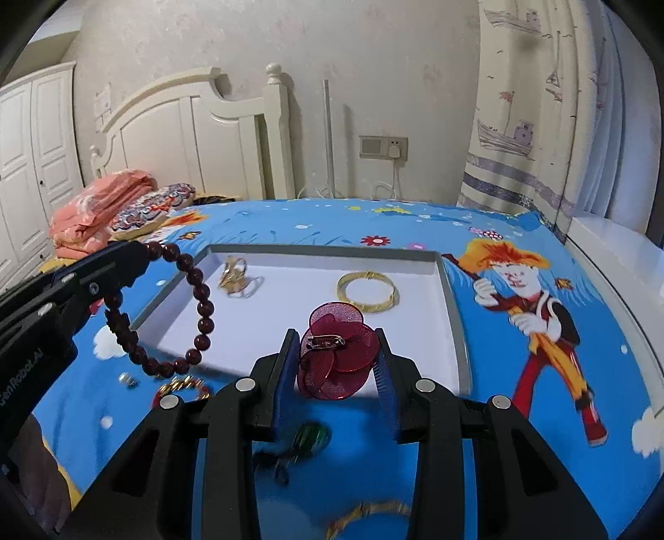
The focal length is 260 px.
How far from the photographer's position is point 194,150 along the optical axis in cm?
92.7

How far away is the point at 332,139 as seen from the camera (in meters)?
0.853

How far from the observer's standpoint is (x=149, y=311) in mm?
212

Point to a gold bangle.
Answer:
(367,289)

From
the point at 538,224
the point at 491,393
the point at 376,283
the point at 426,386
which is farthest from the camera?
the point at 538,224

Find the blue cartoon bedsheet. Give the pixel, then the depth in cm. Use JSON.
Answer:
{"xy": [518, 373], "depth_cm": 16.5}

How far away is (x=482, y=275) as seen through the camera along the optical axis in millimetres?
277

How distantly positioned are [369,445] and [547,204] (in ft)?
1.728

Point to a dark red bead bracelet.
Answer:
[165, 308]

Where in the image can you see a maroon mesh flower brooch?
[338,357]

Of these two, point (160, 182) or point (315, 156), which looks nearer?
point (315, 156)

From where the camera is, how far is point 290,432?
5.82 inches

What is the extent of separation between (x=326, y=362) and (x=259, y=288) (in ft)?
0.623

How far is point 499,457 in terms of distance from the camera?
0.042 meters

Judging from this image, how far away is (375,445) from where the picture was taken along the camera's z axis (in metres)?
0.139

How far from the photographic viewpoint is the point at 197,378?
178 millimetres

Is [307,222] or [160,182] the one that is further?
[160,182]

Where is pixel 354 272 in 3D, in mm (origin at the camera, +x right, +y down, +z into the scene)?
(22, -2, 275)

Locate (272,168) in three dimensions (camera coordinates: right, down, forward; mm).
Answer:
(-237, -406, 905)

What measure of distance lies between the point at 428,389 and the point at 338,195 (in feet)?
3.160

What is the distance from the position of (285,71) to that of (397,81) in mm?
411
